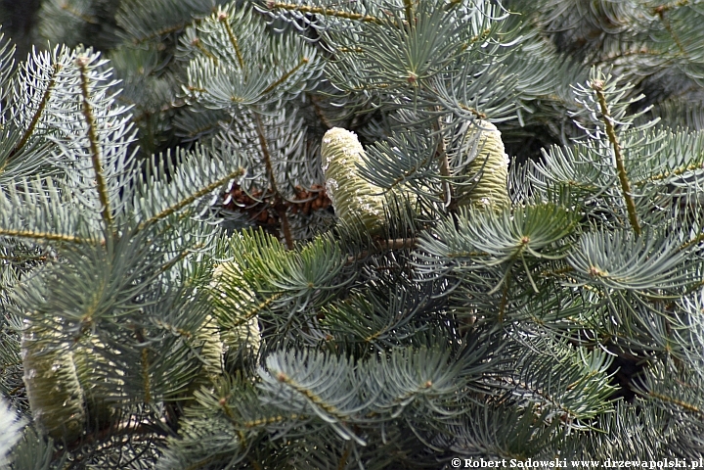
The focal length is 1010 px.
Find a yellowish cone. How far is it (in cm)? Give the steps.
Pixel: (349, 182)
Endpoints: (330, 129), (372, 233)
Size in the image = √((372 - 330)² + (233 - 129)²) = 112 px
Real size ≈ 9.5 cm
Depth = focal length · real size / size in the image = 1010 · 9.5 / 112 = 85.7 cm
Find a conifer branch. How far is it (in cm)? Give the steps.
Pixel: (93, 142)
Endpoints: (81, 56), (109, 228)
Size in the image = √((109 - 81)² + (228 - 56)²) = 174 px
Real size ≈ 12.5 cm
Depth = focal length · real size / size in the image = 1010 · 12.5 / 174 = 72.6 cm
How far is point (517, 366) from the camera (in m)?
0.837
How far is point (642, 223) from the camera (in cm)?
79.3
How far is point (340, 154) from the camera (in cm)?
87.1
